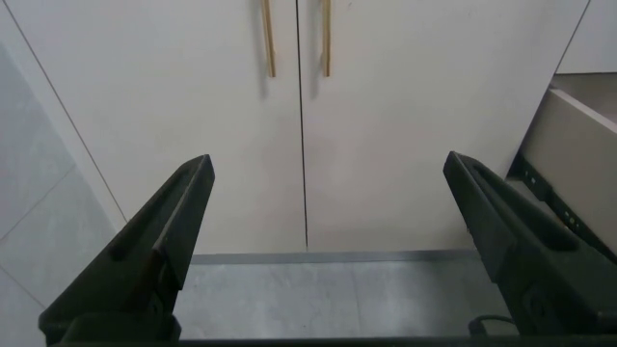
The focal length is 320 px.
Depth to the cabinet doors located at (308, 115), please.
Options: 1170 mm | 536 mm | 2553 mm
536 mm
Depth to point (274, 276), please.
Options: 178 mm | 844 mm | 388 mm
844 mm
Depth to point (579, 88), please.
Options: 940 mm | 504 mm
504 mm
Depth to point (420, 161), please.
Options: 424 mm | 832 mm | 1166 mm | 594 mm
594 mm
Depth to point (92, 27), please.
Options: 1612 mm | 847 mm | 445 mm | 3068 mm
445 mm
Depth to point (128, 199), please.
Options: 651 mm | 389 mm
651 mm
